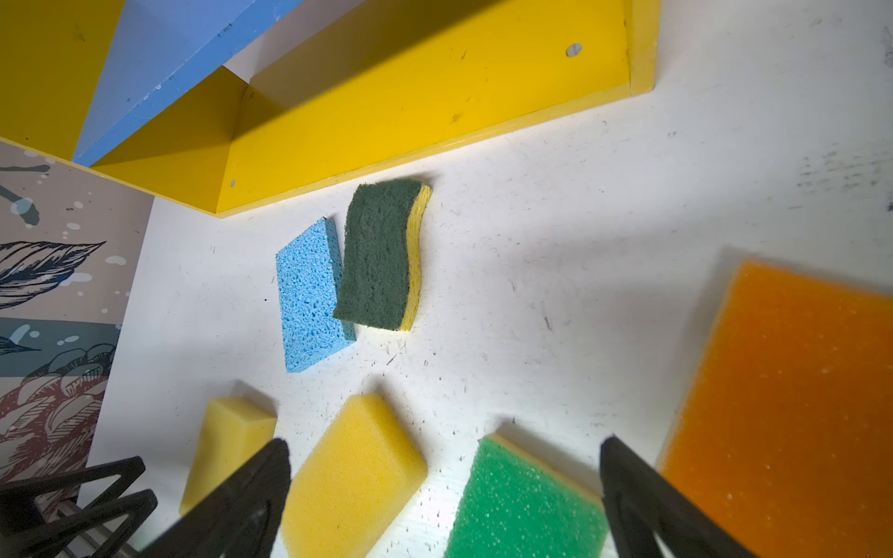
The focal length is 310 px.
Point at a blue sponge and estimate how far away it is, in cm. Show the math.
Position in the image: (317, 335)
Endpoints: (299, 236), (322, 359)
Size in pixels = √((322 − 299)² + (359 − 236)²) = 125 px
True size ≈ 12.0 cm
Depth = focal length × true size / size in pixels = 310 × 12.0 / 125 = 29.8 cm
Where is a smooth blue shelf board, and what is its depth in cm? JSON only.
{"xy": [175, 39], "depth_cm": 21.2}
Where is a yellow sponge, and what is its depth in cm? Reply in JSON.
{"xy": [358, 479], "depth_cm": 20.5}
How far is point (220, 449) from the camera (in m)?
0.283
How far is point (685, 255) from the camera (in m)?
0.165
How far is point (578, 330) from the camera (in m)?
0.183
